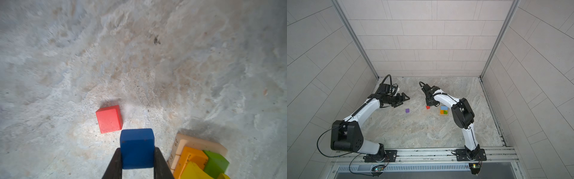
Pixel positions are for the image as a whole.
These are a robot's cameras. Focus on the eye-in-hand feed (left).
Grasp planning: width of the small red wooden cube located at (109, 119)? Best guess: 3.2cm.
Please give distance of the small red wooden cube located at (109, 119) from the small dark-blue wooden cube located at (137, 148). Roughly 6.5cm.
